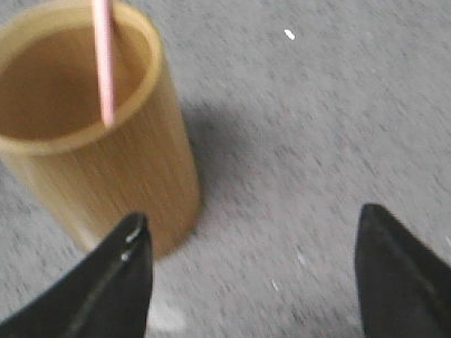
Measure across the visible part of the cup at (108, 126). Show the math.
Physical size ~ 14.5 cm
Edges: (12, 19), (195, 224)
Size in pixels = sqrt((195 - 12)**2 + (224 - 19)**2) = 275 px
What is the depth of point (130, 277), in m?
0.091
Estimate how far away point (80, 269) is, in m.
0.087
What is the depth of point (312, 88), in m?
0.379
